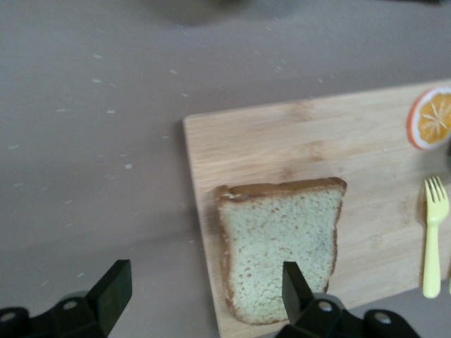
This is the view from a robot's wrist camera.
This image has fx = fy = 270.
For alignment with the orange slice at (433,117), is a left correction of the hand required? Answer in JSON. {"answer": false}
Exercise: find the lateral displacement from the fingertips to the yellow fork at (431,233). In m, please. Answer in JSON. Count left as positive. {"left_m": -0.236}
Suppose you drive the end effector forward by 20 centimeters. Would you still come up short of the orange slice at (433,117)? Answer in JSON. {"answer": false}
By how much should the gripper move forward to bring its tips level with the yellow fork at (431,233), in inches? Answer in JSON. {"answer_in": 5.0}
